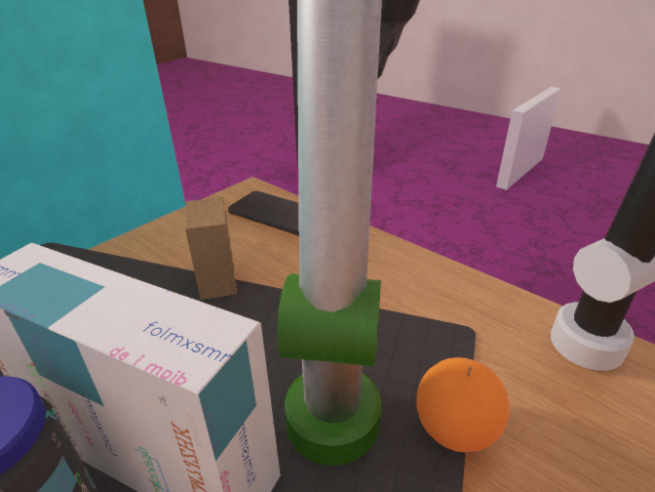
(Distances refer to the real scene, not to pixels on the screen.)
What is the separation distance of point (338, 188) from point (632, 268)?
28.0cm

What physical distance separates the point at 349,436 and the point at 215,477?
0.379 feet

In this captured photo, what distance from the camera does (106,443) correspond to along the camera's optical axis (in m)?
0.34

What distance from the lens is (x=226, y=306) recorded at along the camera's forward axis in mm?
540

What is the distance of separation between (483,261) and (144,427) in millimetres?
1524

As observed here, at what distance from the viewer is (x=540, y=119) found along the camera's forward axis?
211.1 cm

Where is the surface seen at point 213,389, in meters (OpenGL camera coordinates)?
(-0.060, -0.076, -0.248)

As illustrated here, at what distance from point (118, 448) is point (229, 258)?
0.24 m

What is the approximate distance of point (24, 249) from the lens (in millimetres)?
345

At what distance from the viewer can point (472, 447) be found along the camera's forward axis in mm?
354

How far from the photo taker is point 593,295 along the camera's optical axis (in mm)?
421

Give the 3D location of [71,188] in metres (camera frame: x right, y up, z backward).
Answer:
(-0.466, 0.105, -0.866)

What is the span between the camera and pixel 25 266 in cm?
32.7

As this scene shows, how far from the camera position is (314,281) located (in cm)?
30.5

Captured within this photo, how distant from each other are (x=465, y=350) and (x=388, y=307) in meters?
0.10

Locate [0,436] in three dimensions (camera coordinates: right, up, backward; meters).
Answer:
(-0.172, -0.101, -0.252)

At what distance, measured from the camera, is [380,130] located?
2763 mm

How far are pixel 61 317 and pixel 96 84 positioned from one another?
68.5 cm
